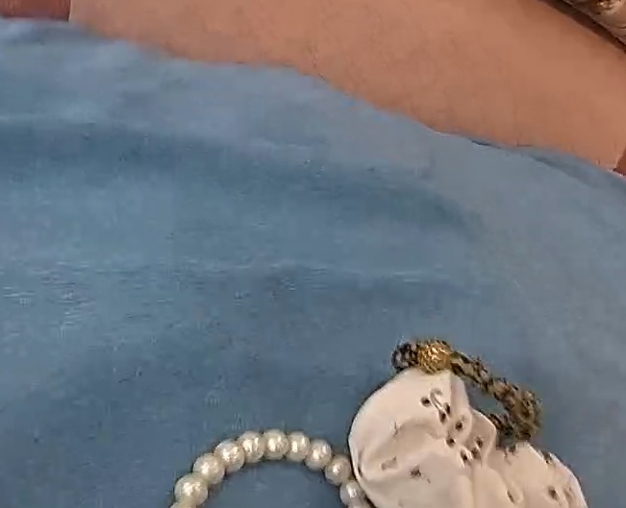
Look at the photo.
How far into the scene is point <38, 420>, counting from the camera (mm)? 160
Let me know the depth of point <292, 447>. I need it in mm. 194
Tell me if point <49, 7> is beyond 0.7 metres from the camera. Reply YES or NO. NO.
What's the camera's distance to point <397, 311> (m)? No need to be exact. 0.28
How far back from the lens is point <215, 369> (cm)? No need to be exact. 21
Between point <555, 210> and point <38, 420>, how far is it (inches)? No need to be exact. 18
